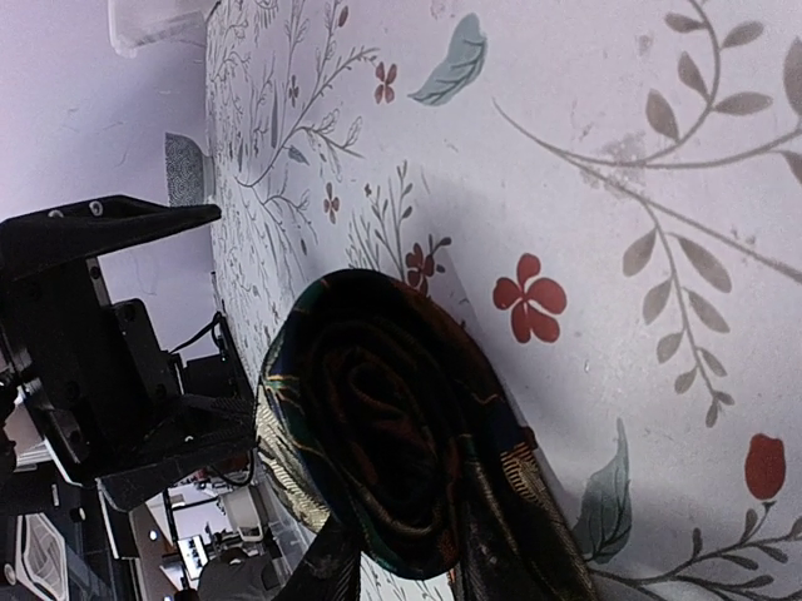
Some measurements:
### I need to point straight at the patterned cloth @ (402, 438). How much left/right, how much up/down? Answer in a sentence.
I'd say 0.1 centimetres left and 2.7 centimetres up.

